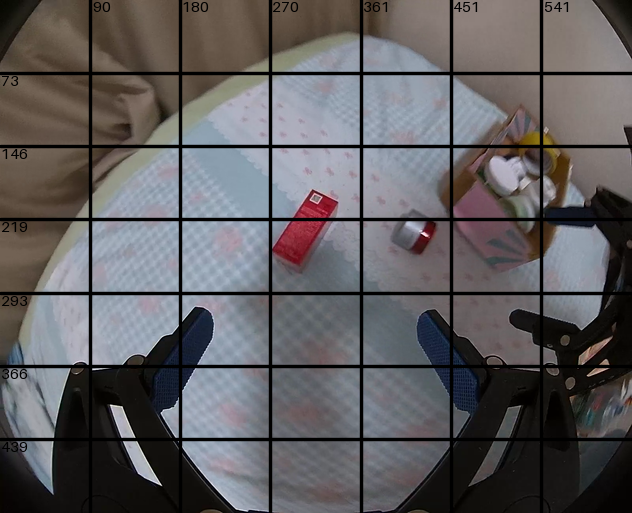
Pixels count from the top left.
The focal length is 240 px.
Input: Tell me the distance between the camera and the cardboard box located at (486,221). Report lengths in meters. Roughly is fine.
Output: 0.29
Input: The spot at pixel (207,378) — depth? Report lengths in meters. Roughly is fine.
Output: 0.28
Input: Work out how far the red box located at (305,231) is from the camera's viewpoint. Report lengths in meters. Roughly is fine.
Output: 0.31
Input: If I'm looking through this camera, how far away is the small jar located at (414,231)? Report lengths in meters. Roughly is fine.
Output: 0.30
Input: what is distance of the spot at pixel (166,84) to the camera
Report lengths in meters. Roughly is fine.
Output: 0.40
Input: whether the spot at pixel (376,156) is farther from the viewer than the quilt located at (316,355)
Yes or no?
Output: Yes.
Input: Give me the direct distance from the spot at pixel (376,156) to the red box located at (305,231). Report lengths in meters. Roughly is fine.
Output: 0.19
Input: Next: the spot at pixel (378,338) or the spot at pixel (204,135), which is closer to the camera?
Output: spot at pixel (378,338)
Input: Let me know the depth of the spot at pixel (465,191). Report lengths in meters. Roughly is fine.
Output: 0.30
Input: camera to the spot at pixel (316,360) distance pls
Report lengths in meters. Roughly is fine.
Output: 0.29
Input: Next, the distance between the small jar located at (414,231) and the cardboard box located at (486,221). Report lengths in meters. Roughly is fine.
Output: 0.12
